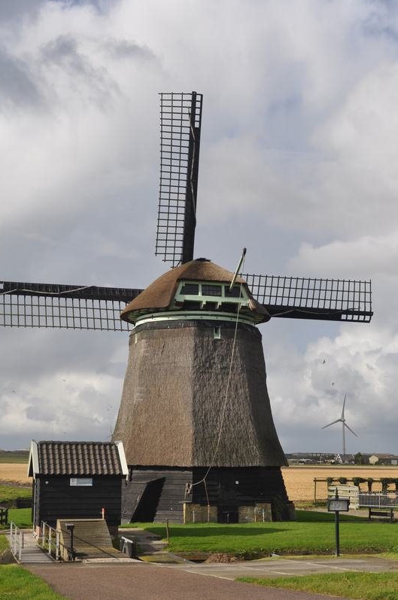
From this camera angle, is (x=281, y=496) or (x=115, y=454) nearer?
(x=115, y=454)

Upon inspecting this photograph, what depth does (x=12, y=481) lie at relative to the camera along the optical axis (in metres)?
77.8

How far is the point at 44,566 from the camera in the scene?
17.3m

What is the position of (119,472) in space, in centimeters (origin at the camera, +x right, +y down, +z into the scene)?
(-304, 657, 2484)

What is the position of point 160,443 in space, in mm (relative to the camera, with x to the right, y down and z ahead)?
(-1803, 6740, 30694)

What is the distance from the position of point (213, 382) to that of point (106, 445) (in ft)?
24.6

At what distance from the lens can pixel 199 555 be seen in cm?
2100

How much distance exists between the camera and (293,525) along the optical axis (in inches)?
1115

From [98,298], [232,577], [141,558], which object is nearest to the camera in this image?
[232,577]

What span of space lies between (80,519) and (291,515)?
13.5m

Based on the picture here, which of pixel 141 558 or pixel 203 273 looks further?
pixel 203 273

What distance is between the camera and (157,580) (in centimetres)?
1454

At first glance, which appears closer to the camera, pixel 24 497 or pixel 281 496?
pixel 281 496

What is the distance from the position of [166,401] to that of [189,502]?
4.89m

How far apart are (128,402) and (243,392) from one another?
6.09 m

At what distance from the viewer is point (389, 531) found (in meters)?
25.8

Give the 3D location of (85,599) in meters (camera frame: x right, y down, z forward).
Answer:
(-2.08, 5.48, 11.81)

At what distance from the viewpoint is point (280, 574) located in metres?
16.1

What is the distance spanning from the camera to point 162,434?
30886mm

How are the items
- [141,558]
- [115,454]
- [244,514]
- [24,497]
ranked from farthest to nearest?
[24,497] > [244,514] > [115,454] > [141,558]

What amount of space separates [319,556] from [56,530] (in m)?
8.29

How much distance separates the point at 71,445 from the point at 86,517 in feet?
9.29

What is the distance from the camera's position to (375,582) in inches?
552
